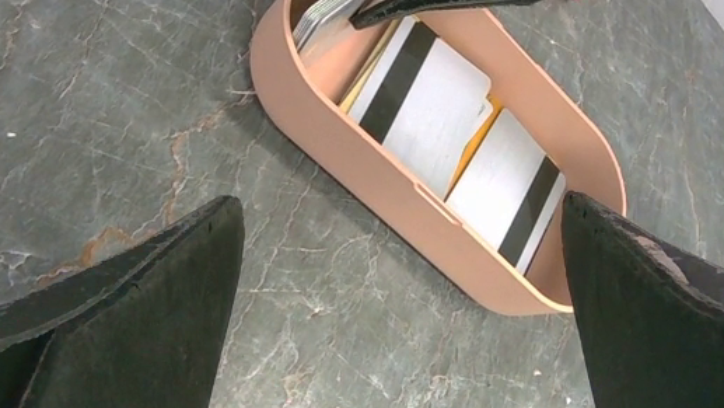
Question: In a straight line, how far is the card holder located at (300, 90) from the fingertips? Use metres. Just the number.
Answer: 0.083

